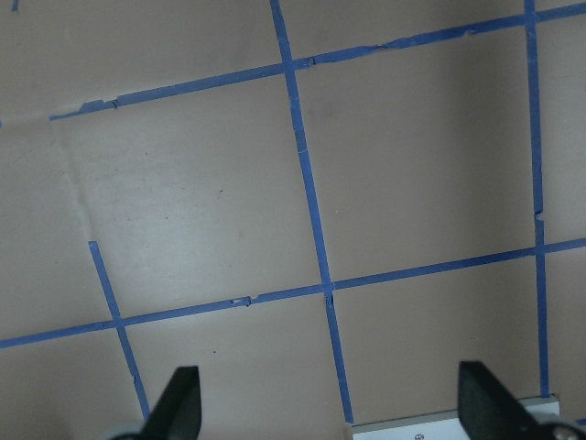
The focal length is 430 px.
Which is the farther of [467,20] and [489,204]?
[489,204]

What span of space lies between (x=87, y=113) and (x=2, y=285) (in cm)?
22.7

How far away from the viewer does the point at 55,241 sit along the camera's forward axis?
470 mm

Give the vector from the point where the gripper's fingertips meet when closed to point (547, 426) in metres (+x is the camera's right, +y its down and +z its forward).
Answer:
(0.051, -0.006, -0.055)

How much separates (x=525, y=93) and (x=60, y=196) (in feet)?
1.622

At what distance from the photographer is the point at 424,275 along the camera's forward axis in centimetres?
47.9

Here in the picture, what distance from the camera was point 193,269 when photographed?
47.8cm

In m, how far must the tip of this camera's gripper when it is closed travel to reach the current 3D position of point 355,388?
0.391

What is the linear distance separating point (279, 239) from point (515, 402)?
0.362m

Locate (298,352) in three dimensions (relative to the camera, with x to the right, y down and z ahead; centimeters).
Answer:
(0.5, 15.7, 50.5)

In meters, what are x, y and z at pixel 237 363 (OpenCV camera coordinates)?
(-0.068, 0.171, 0.509)

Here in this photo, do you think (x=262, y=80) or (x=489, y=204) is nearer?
(x=262, y=80)

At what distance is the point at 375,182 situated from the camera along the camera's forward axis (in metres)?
0.451

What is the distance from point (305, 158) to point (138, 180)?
178mm

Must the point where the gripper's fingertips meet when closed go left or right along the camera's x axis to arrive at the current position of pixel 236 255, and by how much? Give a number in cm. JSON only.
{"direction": "left", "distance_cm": 7.6}

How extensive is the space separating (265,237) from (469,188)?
8.82 inches

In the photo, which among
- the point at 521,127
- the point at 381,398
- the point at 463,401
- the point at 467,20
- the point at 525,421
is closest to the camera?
the point at 525,421

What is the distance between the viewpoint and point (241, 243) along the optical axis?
0.470 metres

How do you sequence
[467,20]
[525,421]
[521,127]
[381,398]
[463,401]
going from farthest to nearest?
[381,398], [521,127], [467,20], [463,401], [525,421]

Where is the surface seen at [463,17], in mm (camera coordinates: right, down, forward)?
(163, -195, 409)

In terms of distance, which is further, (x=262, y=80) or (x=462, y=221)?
(x=462, y=221)

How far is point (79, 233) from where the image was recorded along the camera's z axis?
468 mm

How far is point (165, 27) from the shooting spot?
0.413m

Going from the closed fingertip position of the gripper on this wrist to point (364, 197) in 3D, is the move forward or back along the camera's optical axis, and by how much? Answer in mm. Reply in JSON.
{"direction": "forward", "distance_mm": 296}

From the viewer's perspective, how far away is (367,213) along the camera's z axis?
1.510ft

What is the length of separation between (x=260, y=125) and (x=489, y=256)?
288 mm

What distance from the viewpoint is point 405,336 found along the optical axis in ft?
1.637
